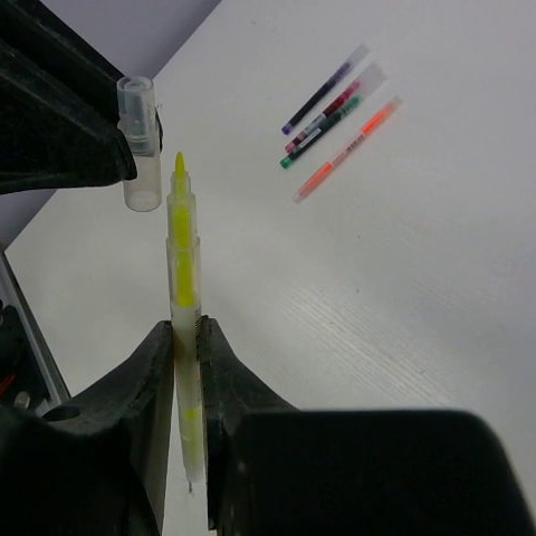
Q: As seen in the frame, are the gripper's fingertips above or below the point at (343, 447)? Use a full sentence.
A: In the frame, the gripper's fingertips are above the point at (343, 447).
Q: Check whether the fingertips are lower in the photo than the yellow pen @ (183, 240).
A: Yes.
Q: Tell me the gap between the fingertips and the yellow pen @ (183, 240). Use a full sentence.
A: The separation between the fingertips and the yellow pen @ (183, 240) measures 3.8 cm.
